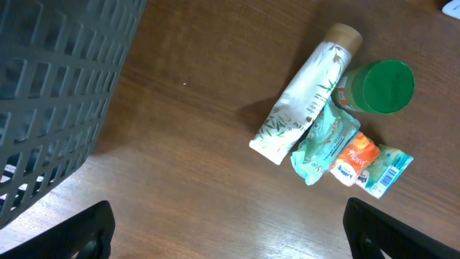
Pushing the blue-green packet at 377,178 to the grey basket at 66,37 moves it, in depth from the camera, closer
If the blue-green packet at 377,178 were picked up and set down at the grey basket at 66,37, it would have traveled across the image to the left.
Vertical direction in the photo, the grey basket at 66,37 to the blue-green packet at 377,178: down.
